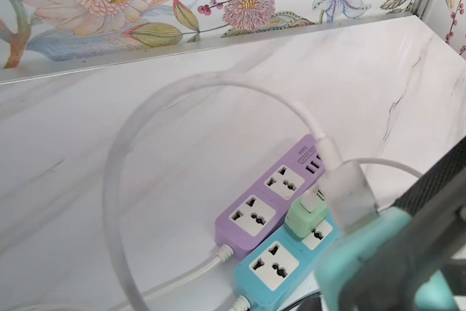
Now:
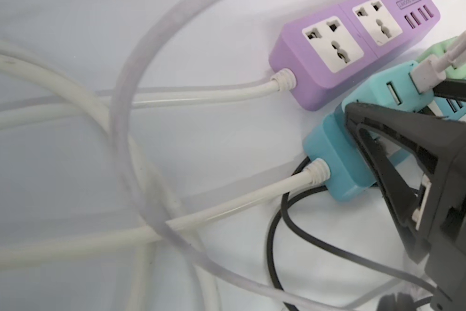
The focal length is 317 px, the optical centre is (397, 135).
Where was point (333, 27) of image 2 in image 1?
[251, 203]
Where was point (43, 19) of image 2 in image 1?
[70, 279]
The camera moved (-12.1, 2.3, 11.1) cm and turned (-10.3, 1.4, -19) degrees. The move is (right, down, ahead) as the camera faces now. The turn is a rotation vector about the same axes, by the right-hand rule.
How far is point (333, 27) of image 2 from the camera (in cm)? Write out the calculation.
Same point in image 1: (251, 203)
Lens distortion: small, but non-square pixels can throw off triangulation
Depth ≈ 21.9 cm
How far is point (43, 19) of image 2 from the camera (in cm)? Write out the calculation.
Same point in image 1: (70, 279)
Lens distortion: small, but non-square pixels can throw off triangulation
Depth ≈ 15.6 cm
